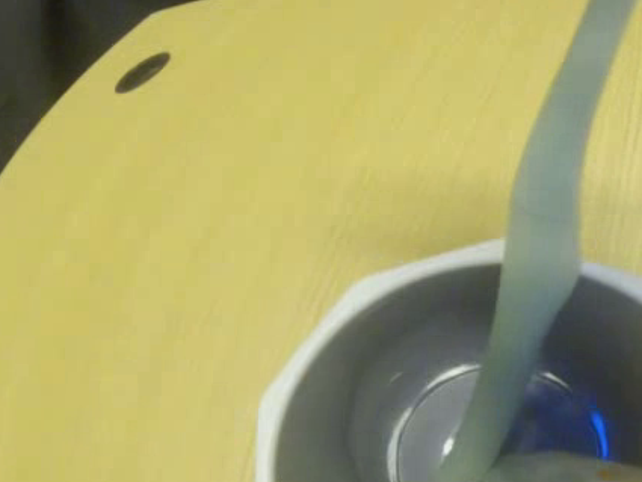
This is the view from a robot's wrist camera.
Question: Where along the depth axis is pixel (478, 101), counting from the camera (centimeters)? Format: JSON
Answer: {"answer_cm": 22.1}

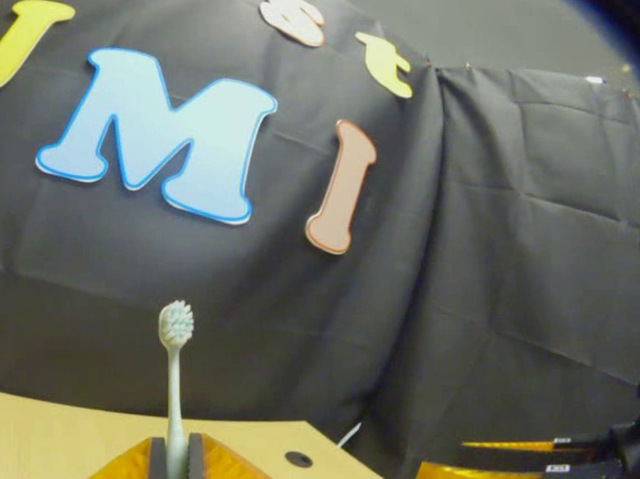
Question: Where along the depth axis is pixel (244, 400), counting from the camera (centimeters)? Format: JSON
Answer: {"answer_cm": 72.8}

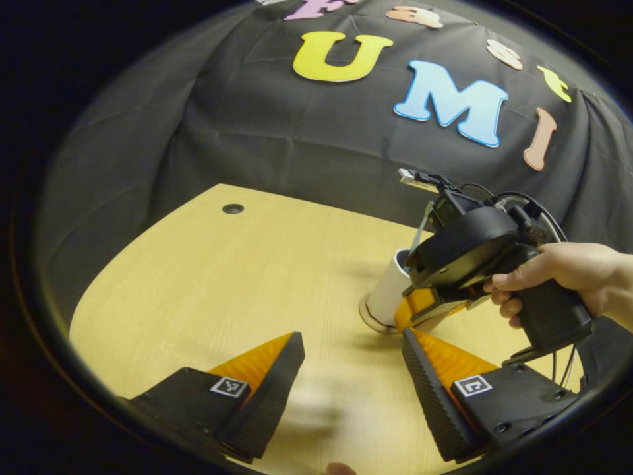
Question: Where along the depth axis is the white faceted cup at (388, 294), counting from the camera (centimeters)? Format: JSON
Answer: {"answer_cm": 26.7}

